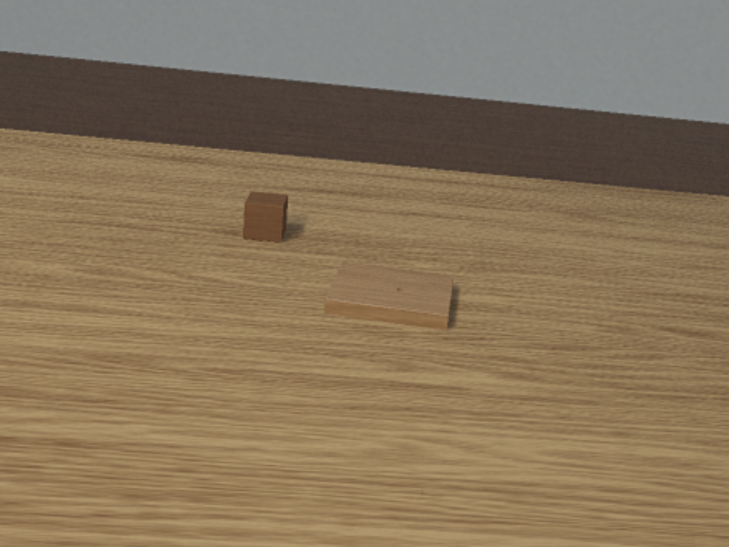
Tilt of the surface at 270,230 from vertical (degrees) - 0°
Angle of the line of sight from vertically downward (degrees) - 67°
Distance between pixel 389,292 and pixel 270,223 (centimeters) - 15 centimetres
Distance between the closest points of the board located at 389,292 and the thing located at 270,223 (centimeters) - 8 centimetres
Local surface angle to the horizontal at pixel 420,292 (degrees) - 0°
